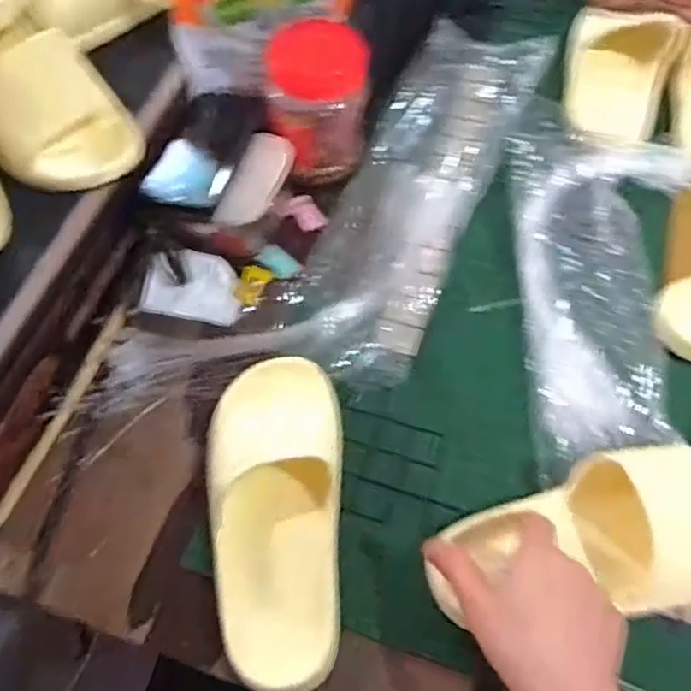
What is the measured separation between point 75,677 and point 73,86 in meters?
0.92

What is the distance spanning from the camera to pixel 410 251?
0.62 meters

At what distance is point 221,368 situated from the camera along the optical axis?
580mm

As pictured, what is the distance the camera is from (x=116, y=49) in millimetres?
635

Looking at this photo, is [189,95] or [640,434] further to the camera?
[189,95]

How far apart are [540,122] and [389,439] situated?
1.238 feet

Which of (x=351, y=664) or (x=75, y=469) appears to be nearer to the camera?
(x=351, y=664)

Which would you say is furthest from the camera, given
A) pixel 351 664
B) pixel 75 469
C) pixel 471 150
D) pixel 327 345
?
pixel 471 150

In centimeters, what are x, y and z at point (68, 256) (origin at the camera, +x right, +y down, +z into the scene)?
(-23.1, -7.3, 53.8)

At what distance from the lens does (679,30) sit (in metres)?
0.74

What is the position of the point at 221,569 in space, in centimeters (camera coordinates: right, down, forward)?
(-8.9, 16.1, 47.0)

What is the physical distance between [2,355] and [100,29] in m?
0.33

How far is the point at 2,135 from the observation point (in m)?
0.52

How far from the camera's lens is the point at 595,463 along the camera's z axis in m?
0.48

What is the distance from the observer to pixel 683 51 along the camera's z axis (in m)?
0.74

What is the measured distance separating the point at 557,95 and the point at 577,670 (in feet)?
1.96

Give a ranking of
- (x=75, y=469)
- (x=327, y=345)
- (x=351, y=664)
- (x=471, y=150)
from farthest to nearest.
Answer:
(x=471, y=150)
(x=327, y=345)
(x=75, y=469)
(x=351, y=664)

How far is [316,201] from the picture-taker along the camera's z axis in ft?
2.23

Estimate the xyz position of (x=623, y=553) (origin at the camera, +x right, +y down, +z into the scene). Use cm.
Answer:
(19.0, 14.3, 46.7)

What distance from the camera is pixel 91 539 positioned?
511mm

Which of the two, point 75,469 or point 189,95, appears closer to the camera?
point 75,469

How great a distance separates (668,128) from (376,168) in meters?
0.32

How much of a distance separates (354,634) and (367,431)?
0.16 m
